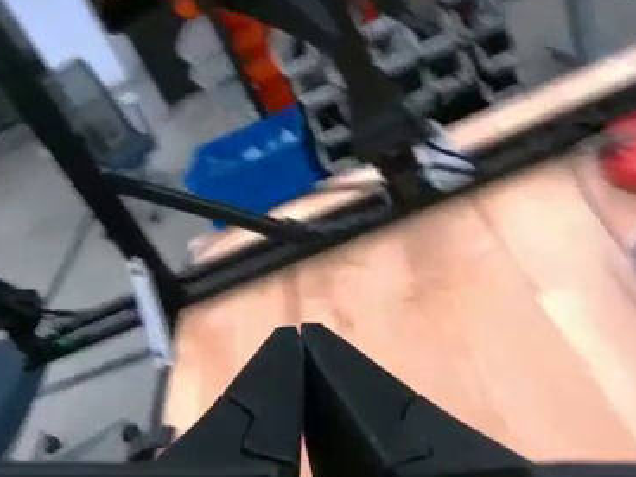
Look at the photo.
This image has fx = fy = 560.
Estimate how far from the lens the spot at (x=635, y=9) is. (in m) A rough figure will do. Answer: 2.9
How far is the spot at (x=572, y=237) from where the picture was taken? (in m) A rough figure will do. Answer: 0.6
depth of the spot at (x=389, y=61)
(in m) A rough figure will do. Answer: 2.3
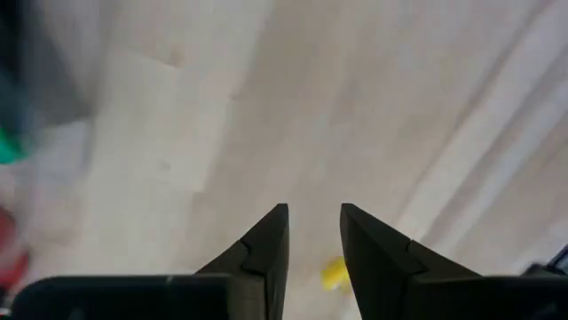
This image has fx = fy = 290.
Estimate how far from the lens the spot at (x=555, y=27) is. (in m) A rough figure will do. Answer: 0.2
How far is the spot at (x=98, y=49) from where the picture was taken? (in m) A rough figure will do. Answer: 0.2
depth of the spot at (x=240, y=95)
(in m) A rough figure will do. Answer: 0.2
